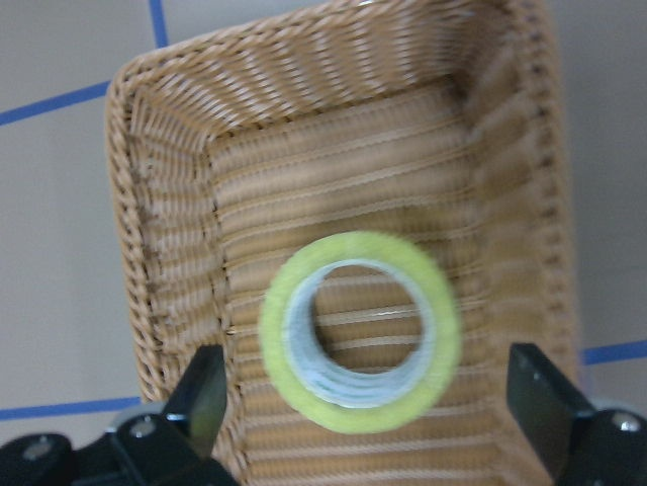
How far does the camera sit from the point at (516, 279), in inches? about 9.8 in
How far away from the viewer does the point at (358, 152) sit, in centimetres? about 30.9 cm
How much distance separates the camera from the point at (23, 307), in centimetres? about 37.6 cm
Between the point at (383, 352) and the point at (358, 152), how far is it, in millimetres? about 133 mm
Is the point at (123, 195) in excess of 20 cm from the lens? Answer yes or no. yes
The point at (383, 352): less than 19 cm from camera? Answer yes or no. no
